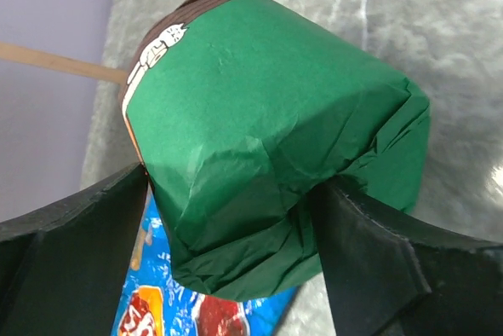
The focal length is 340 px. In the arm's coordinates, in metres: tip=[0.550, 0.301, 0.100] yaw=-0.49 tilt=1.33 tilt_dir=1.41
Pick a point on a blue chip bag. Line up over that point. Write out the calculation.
Blue chip bag: pixel (157, 306)
Spot straight below the gripper: (225, 171)
Offset right in the image ≈ -0.179 m
Offset up in the image ≈ -0.091 m
Image right, in the arm's axes = (cos(yaw), sin(yaw)) = (cos(-0.49), sin(-0.49)) = (0.882, -0.471)
Image up, in the arm's axes = (-sin(yaw), cos(yaw)) = (0.471, 0.882)
Move = offset right · image right + offset up · image up = -0.179 · (0.882, -0.471) + (-0.091) · (0.471, 0.882) = (-0.201, 0.004) m
Goal = tip + move = (0.550, 0.301) + (-0.201, 0.004) = (0.349, 0.305) m
Length of the move = √((-0.201)² + 0.004²) = 0.201 m
Lined up already (within 0.02 m)? 0.201 ≥ 0.02, so no
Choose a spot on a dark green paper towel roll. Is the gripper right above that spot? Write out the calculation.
Dark green paper towel roll: pixel (254, 106)
Spot straight below the gripper: (225, 171)
Offset right in the image ≈ 0.042 m
Offset up in the image ≈ 0.015 m
Image right, in the arm's axes = (cos(yaw), sin(yaw)) = (cos(-0.49), sin(-0.49)) = (0.882, -0.471)
Image up, in the arm's axes = (-sin(yaw), cos(yaw)) = (0.471, 0.882)
Move = offset right · image right + offset up · image up = 0.042 · (0.882, -0.471) + 0.015 · (0.471, 0.882) = (0.044, -0.007) m
Goal = tip + move = (0.550, 0.301) + (0.044, -0.007) = (0.594, 0.294) m
Length of the move = √(0.044² + (-0.007)²) = 0.045 m
Lined up (within 0.02 m)? 0.045 ≥ 0.02, so no
